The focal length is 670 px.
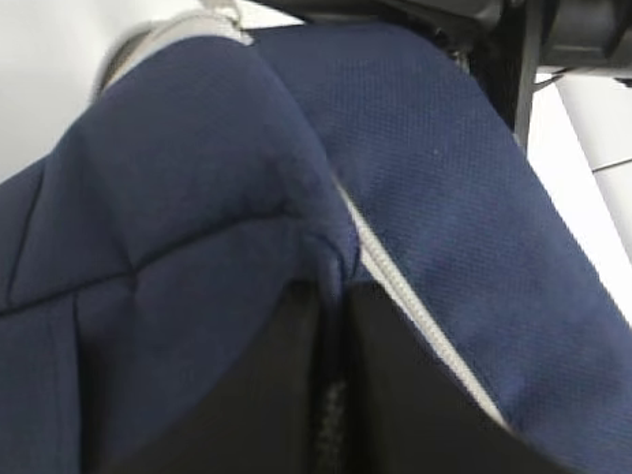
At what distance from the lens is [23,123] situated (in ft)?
1.043

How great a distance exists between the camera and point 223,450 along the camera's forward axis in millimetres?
68

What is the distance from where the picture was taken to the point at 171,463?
6.5 centimetres

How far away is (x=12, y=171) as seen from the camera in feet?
1.014

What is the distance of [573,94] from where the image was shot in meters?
0.701

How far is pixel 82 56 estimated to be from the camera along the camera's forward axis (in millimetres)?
346

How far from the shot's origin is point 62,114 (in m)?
0.331

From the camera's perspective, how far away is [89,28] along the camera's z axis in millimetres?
353

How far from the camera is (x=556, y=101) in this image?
66.7cm
